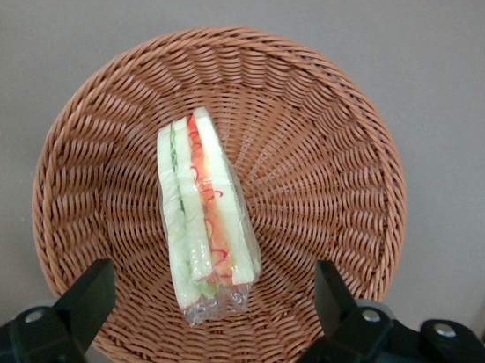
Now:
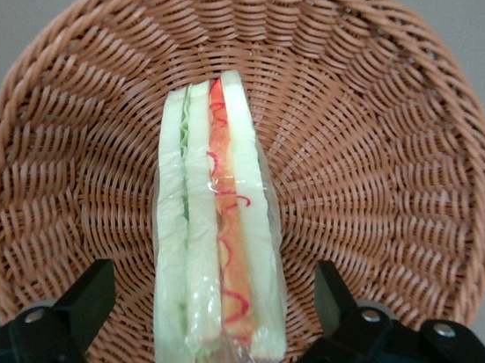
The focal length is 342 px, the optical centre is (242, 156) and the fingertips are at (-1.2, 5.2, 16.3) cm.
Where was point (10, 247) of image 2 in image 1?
[63, 258]
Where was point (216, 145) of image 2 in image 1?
[195, 160]
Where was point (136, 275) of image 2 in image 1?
[156, 268]
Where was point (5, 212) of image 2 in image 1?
[56, 232]
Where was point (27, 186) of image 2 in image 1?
[68, 213]
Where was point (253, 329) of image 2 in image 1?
[232, 267]
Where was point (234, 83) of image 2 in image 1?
[203, 116]
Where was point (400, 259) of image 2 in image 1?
[349, 224]
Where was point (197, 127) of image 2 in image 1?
[182, 150]
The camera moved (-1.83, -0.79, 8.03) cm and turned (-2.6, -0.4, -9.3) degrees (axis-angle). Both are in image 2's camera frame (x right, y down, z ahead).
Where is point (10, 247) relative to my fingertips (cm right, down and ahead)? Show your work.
Match in image 1: (63, 258)
Lens distortion: small
With the camera's turn undone = (63, 258) rotated by (2.6, 0.4, 9.3) degrees = (55, 212)
Shift in x = 55 - 10 = 45 px
Pixels from centre = 55 - 242 = -187 px
Depth = (focal length * move right - pixels from centre * move ahead) / shift = (342 * (-1.83) - (-187) * 8.03) / 45 = (-625.86 - (-1501.61)) / 45 = 875.75 / 45 = 19.5 cm
Right of the camera = (x - centre x) * depth / focal length = (10 - 242) * 19.5 / 342 = -13.2 cm
Down from the camera = (y - centre y) * depth / focal length = (247 - 156) * 19.5 / 342 = 5.2 cm
From the fingertips = (right, down, depth) - fingertips = (-13.2, 5.2, 19.5) - (-1.2, 5.2, 16.3) = (-12.0, 0.0, 3.2) cm
Between the fingers? no
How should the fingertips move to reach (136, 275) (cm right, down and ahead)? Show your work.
Match in image 1: (156, 268)
Lens distortion: small
With the camera's turn undone = (156, 268) rotated by (2.6, 0.4, 9.3) degrees = (144, 236)
Shift in y = 236 - 275 = -39 px
Pixels from centre = 236 - 156 = 80 px
Depth = (focal length * move down - pixels from centre * move ahead) / shift = (342 * (-0.79) - 80 * 8.03) / (-39) = (-270.18 - 642.4) / (-39) = -912.58 / (-39) = 23.4 cm
Right of the camera = (x - centre x) * depth / focal length = (136 - 242) * 23.4 / 342 = -7.3 cm
Down from the camera = (y - centre y) * depth / focal length = (275 - 156) * 23.4 / 342 = 8.1 cm
From the fingertips = (right, down, depth) - fingertips = (-7.3, 8.1, 23.4) - (-1.2, 5.2, 16.3) = (-6.1, 2.9, 7.1) cm
Between the fingers? no
